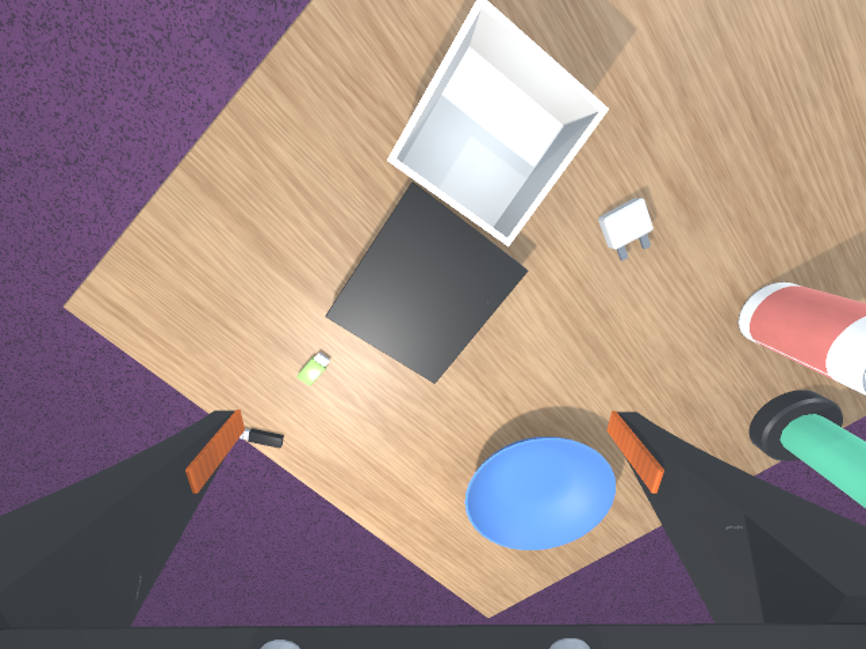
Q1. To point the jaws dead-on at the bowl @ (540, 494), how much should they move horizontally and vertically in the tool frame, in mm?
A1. 144 mm right, 308 mm down

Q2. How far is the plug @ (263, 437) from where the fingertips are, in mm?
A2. approx. 376 mm

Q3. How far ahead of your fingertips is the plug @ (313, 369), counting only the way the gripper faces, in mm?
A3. approx. 246 mm

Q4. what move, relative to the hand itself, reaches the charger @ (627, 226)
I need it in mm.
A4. 181 mm right, 29 mm up, 242 mm forward

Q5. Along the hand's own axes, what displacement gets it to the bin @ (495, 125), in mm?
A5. 58 mm right, 112 mm up, 253 mm forward

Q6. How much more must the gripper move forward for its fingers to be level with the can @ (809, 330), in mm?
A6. approx. 187 mm

